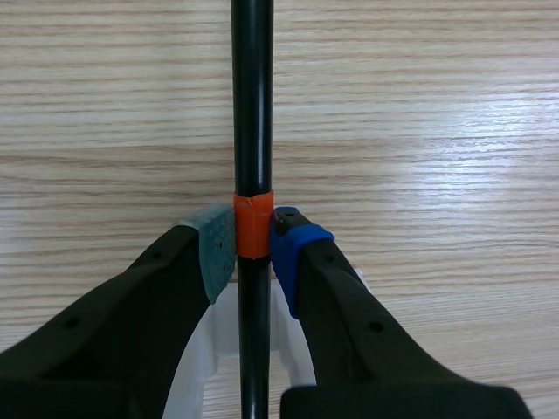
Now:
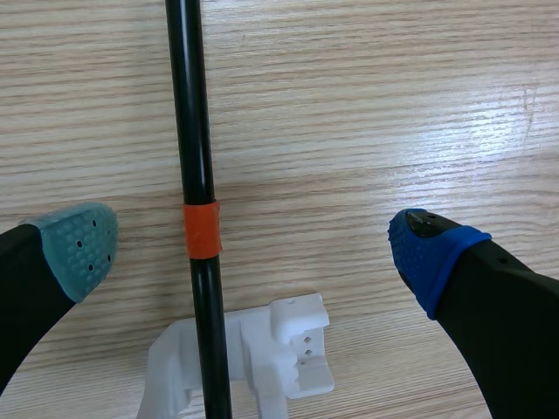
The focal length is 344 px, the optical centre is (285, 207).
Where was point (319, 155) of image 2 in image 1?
[375, 118]
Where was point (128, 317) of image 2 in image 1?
hidden
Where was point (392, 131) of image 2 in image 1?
[458, 97]
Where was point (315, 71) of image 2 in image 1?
[383, 21]
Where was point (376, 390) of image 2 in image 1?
hidden
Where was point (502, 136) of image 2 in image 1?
out of view
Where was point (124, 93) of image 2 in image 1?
[173, 32]
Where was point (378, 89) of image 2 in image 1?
[449, 48]
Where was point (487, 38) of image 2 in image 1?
out of view
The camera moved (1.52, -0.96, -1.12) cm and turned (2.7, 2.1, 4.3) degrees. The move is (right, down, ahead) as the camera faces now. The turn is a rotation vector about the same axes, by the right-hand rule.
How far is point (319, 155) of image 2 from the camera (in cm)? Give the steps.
Match in image 1: (375, 118)
Lens distortion: small
Without the rotation = (375, 118) rotated by (-2.7, -2.1, -4.3) degrees = (355, 130)
Shift in x = 355 - 319 = 36 px
Pixels from centre = 355 - 285 = 70 px
Depth = (focal length * move right - pixels from centre * move ahead) / shift = (344 * 1.52 - 70 * (-1.12)) / 36 = (522.88 - (-78.4)) / 36 = 601.28 / 36 = 16.7 cm
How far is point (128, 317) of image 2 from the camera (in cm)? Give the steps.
Match in image 1: hidden, so can't triangulate
Estimated depth: about 17.2 cm
